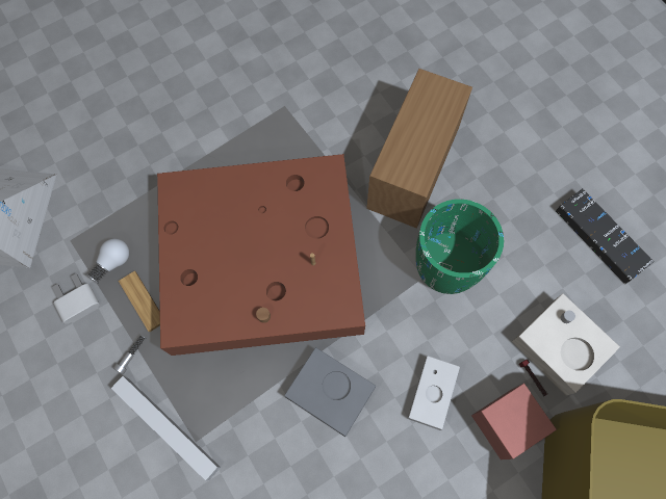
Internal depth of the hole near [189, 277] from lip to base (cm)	1.4
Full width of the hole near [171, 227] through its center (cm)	1.5
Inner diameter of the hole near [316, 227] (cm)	2.5
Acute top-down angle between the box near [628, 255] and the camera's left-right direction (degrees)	53
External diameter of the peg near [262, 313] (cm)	1.3
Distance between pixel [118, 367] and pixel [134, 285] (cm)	8.9
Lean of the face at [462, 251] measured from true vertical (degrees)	90
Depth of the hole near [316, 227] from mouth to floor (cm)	0.6
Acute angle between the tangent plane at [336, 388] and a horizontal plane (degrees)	0
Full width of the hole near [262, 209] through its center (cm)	0.9
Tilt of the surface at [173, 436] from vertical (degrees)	89
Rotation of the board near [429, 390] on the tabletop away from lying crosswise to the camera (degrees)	71
